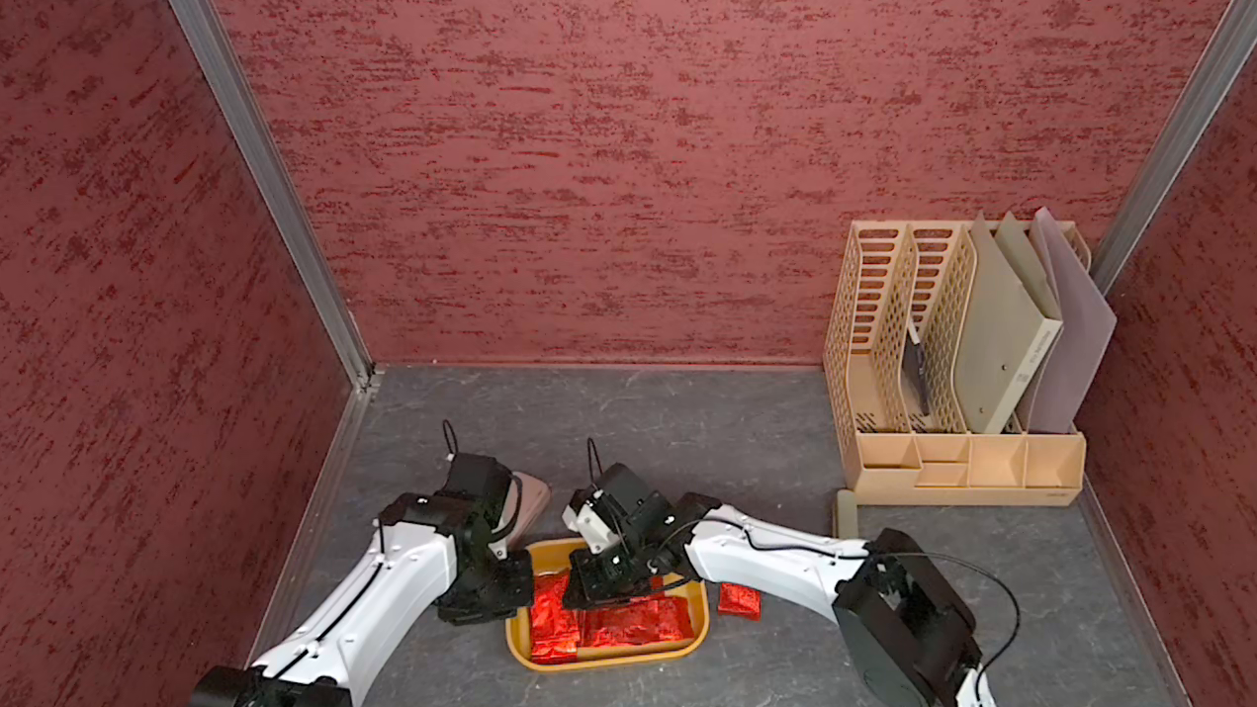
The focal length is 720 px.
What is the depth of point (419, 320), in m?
1.197
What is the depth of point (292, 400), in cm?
106.0
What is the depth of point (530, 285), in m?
1.140
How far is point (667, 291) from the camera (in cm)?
115.1
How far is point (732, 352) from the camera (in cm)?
125.3
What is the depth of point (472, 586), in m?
0.715
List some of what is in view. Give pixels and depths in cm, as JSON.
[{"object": "lilac file folder", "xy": [1062, 394], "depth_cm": 102.6}]
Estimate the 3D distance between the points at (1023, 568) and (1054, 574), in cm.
4.1
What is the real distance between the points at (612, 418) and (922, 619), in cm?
67.6
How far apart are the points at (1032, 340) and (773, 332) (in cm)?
43.4
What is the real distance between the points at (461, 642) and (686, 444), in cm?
44.5
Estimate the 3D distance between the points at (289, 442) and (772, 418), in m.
0.740
